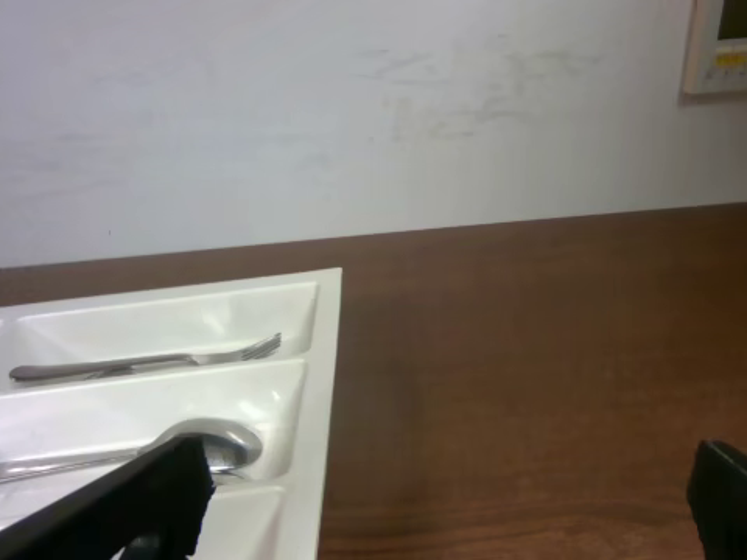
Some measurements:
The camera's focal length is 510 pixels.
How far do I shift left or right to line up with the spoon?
13.6 centimeters left.

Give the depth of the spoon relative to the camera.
About 32.1 centimeters.

